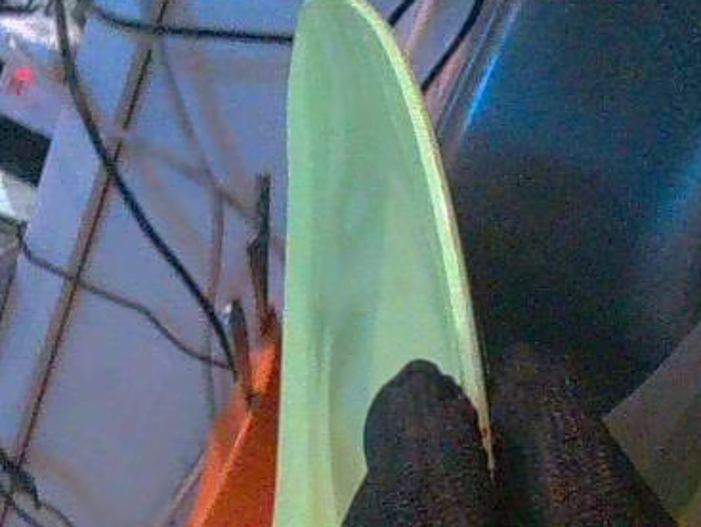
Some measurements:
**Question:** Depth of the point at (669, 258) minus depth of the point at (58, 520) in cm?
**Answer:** -18.5 cm

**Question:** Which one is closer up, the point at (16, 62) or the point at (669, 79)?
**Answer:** the point at (669, 79)

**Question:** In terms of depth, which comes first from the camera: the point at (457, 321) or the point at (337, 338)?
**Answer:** the point at (457, 321)

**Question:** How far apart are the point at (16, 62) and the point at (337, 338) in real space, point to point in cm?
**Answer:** 43.3 cm

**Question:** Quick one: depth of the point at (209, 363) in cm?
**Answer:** 59.4 cm

